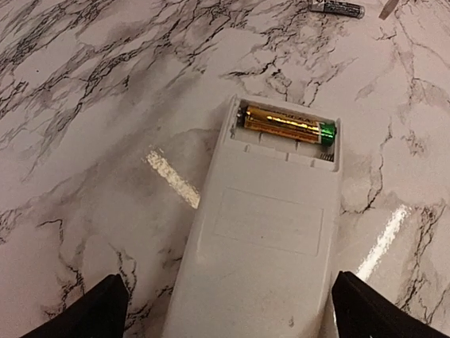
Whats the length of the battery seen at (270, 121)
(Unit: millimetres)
About 45 mm, I think.
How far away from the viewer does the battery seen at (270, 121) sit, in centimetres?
It's about 11.8 cm away.
